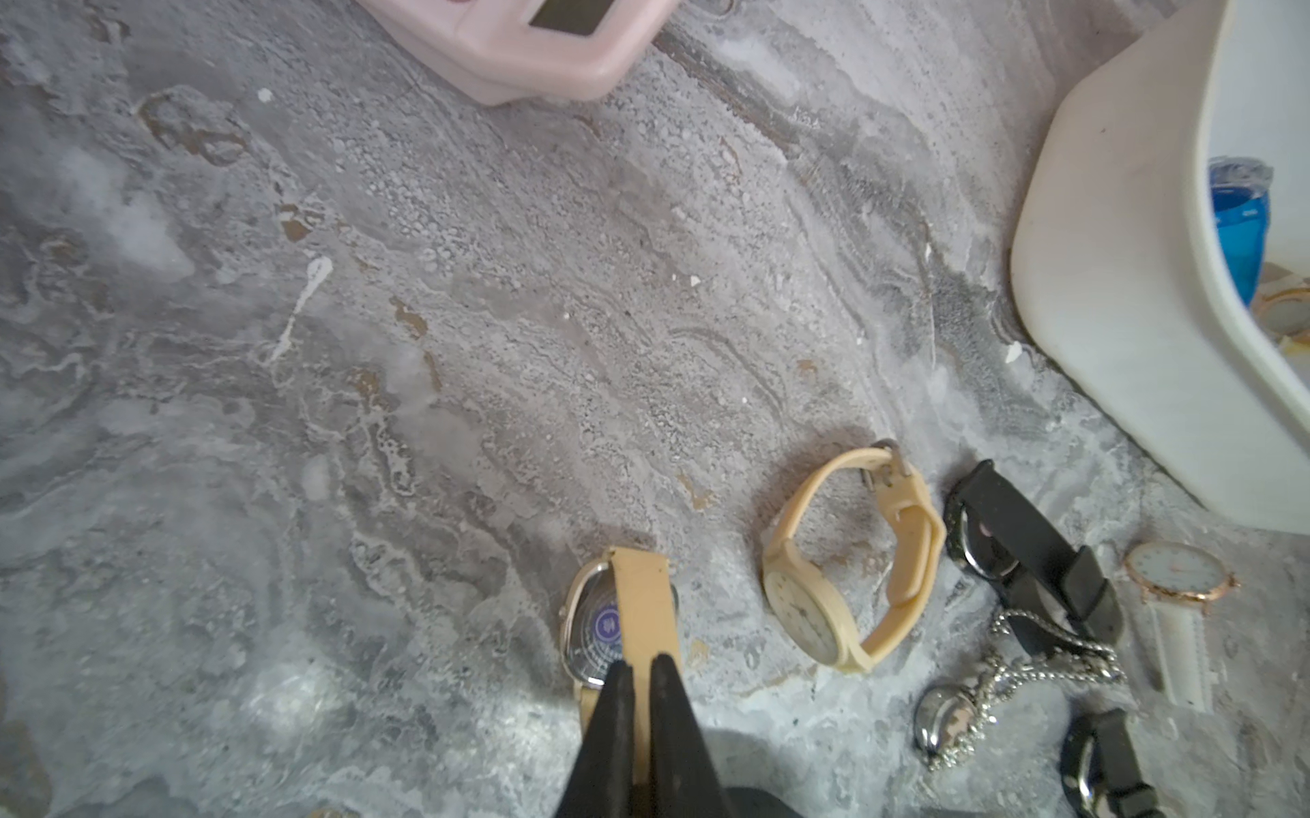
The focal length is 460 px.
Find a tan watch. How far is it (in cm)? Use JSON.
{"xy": [807, 603], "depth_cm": 13.1}
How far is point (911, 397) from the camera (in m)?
0.18
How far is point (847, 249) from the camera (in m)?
0.18
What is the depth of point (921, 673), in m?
0.18
